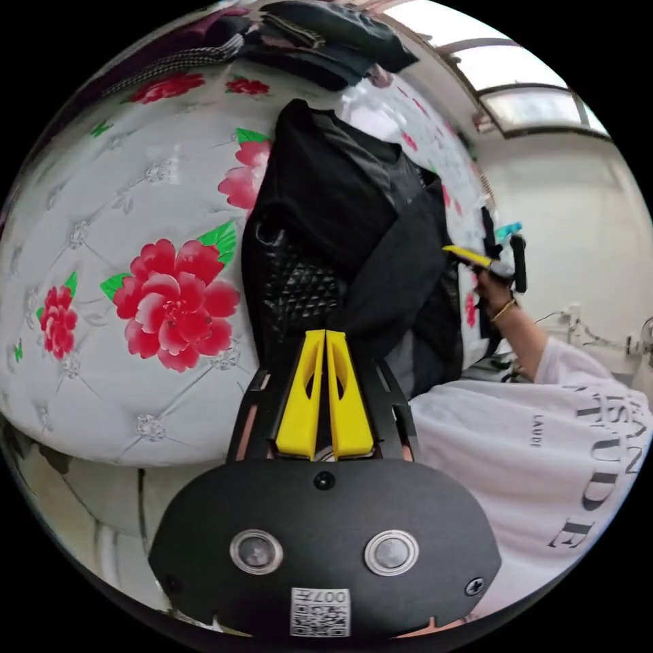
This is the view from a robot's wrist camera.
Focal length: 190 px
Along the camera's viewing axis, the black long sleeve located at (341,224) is 0.190 meters out.
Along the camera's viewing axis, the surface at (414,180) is 0.303 meters out.
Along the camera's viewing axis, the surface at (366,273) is 0.213 meters out.
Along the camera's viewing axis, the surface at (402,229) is 0.255 meters out.
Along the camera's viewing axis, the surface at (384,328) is 0.235 meters out.
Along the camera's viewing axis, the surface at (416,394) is 0.304 meters out.
